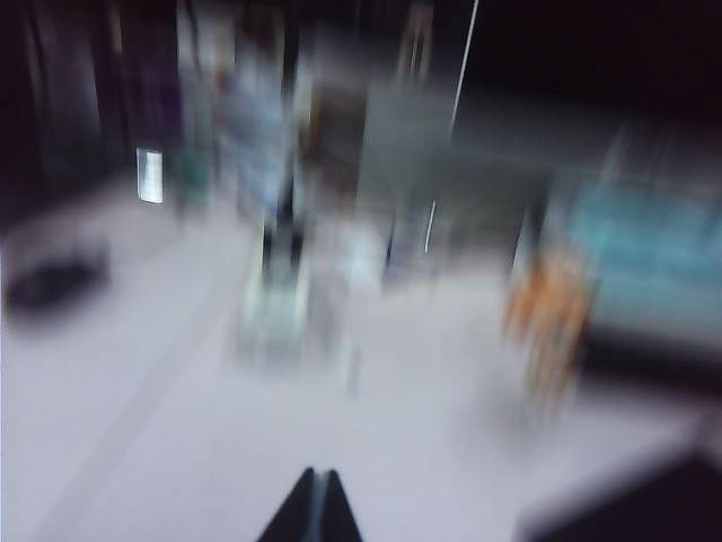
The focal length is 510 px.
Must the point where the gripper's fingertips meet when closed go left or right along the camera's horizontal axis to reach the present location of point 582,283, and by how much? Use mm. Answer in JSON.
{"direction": "right", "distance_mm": 159}

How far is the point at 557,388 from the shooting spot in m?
0.367

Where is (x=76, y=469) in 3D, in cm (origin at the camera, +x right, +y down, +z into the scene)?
(-18.7, 12.5, 32.6)

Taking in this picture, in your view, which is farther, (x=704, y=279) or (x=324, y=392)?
(x=704, y=279)

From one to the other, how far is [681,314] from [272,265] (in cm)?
37.6

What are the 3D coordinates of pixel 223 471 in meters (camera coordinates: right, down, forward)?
(-0.097, 0.131, 0.340)

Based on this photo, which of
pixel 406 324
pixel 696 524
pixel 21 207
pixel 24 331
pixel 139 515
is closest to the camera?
pixel 139 515

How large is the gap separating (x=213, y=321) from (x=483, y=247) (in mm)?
382

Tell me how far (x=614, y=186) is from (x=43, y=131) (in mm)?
732

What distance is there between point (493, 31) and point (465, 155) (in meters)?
0.232

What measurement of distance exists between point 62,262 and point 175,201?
242 mm

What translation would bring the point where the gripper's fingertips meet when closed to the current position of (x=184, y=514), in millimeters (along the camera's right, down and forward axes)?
(-103, 108, 215)

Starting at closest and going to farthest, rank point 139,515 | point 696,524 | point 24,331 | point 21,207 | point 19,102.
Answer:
point 139,515, point 696,524, point 24,331, point 21,207, point 19,102

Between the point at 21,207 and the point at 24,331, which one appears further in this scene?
the point at 21,207

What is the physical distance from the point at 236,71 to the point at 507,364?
1.889 feet

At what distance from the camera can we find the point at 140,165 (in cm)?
70.7

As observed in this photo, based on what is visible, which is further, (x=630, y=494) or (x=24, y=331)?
(x=24, y=331)

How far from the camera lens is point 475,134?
1.545ft

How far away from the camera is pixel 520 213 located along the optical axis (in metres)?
0.680

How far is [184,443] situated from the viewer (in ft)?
1.163

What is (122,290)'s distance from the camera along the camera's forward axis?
1.659 ft

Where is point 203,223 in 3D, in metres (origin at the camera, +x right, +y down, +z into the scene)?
(-0.217, -0.064, 0.665)

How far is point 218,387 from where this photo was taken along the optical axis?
40.6cm

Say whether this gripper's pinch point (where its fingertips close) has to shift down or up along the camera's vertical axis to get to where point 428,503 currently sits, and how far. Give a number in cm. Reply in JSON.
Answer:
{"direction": "down", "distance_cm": 11.4}

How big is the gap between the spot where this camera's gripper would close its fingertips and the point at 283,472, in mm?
273

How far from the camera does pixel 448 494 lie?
1.141 ft

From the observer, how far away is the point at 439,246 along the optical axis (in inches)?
27.46
